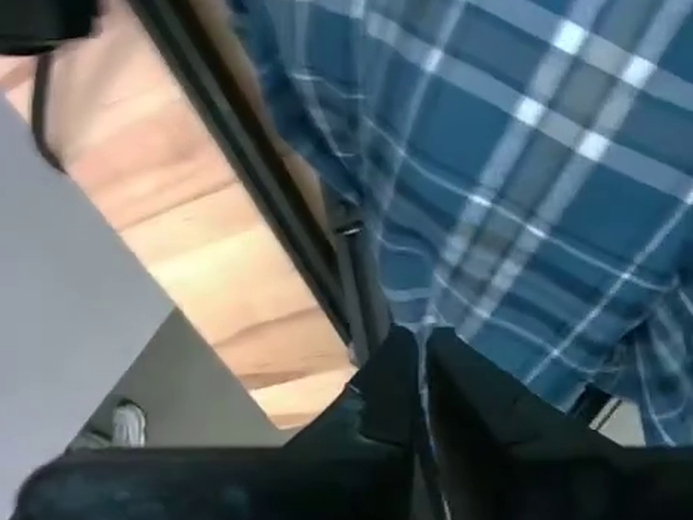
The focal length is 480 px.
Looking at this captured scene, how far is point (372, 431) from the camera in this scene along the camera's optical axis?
6.0 cm

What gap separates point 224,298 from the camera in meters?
0.309

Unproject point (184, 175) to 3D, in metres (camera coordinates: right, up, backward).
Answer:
(-0.090, 0.047, -0.273)

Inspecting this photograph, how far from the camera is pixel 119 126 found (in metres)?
0.263

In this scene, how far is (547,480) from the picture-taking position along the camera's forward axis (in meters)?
0.046

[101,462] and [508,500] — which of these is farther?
[508,500]

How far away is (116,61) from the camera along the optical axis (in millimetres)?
243

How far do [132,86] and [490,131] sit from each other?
19.3cm

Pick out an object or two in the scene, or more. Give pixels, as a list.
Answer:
- plaid shirt (450,320)

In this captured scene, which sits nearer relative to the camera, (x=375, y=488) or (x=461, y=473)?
(x=375, y=488)

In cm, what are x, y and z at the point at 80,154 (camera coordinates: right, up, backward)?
(-14.8, 5.9, -27.7)

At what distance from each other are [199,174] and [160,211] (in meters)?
0.039

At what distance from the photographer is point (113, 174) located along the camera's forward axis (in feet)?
0.923

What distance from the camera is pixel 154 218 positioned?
0.293 m

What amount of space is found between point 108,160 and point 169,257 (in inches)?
2.54

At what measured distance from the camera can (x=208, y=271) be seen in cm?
30.1

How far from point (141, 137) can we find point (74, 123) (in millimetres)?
36
